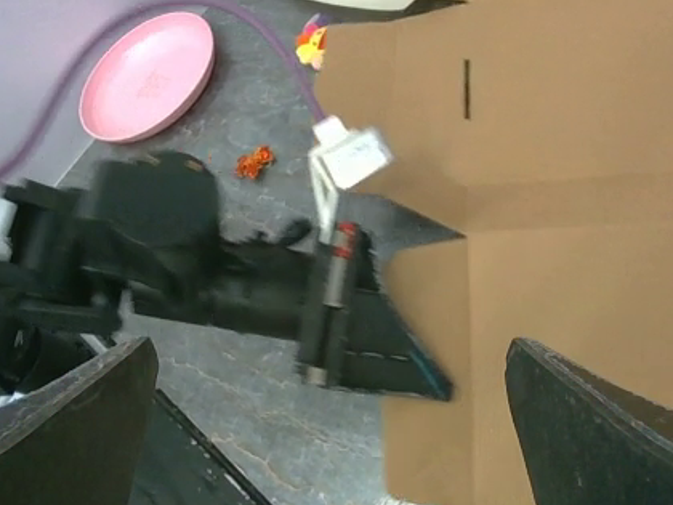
Pixel 454,143 appears at a camera distance of 508 millimeters.
From the lens, pixel 223,359 is about 563 millimeters away.
Along the camera's viewing axis, pixel 175,202 is 304 millimeters out.
From where the picture was taken, pixel 348,265 is about 359 millimeters away.
